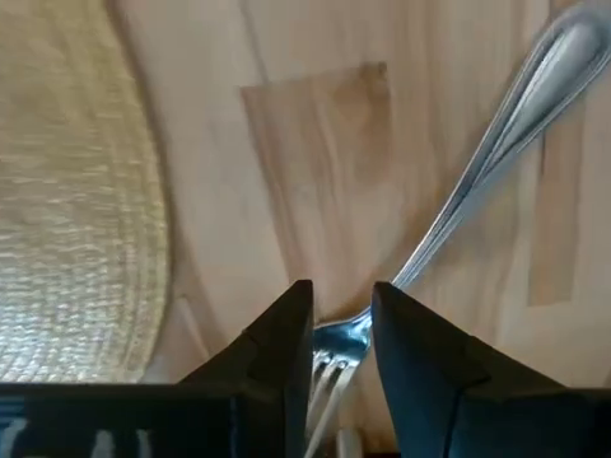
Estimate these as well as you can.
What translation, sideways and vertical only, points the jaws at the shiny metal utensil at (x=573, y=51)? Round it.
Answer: Right 7 centimetres, up 6 centimetres
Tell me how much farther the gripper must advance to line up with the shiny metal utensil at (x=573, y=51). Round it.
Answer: About 3 centimetres
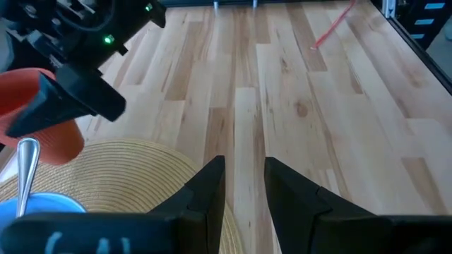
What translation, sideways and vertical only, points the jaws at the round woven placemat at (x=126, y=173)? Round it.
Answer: Left 15 centimetres, down 11 centimetres
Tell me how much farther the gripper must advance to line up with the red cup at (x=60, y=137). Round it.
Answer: About 14 centimetres
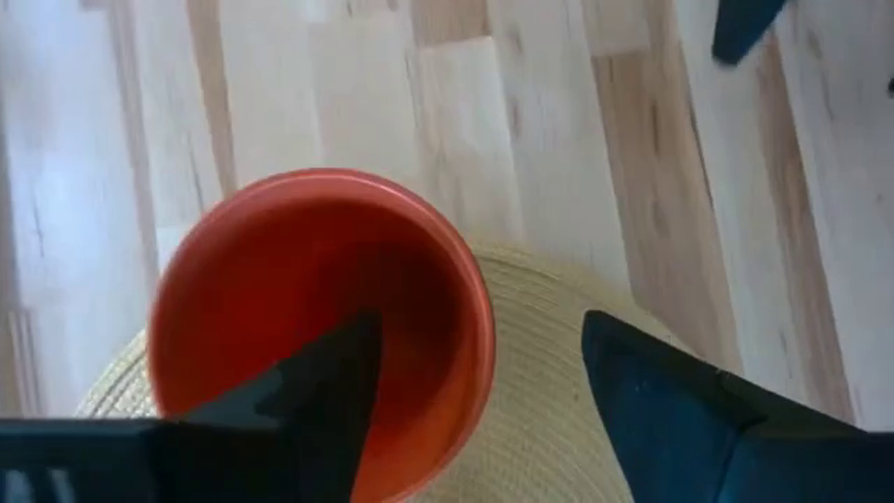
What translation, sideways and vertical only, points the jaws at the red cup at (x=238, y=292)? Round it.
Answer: Left 7 centimetres, up 0 centimetres
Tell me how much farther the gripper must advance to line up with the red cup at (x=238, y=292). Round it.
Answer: About 2 centimetres
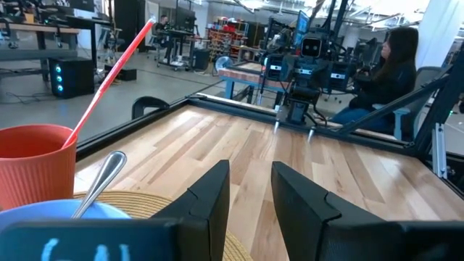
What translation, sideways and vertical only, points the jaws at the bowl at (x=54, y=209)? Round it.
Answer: Left 17 centimetres, down 8 centimetres
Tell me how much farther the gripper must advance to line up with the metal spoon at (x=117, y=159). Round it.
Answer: About 12 centimetres
